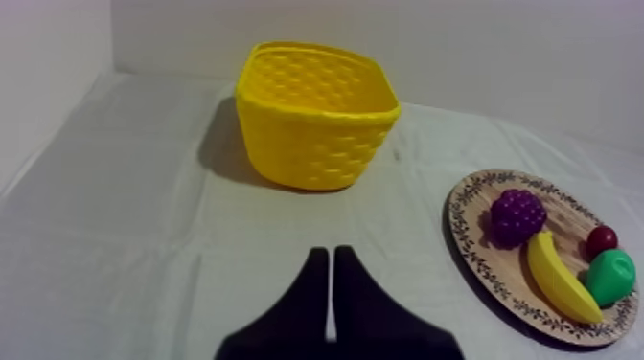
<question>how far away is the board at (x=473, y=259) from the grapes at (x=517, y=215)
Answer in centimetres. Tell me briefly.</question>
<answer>The distance of the grapes at (x=517, y=215) from the board at (x=473, y=259) is about 8.4 centimetres.</answer>
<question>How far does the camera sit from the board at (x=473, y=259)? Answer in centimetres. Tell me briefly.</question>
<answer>Along the camera's viewing axis, the board at (x=473, y=259) is 38.7 centimetres out.</answer>
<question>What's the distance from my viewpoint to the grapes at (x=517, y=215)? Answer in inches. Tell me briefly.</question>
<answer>The camera is separated from the grapes at (x=517, y=215) by 15.9 inches.</answer>
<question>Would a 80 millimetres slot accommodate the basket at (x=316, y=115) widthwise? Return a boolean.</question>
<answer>false</answer>
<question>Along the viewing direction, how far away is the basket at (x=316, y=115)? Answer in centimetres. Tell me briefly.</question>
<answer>In this image, the depth of the basket at (x=316, y=115) is roughly 37.5 centimetres.</answer>
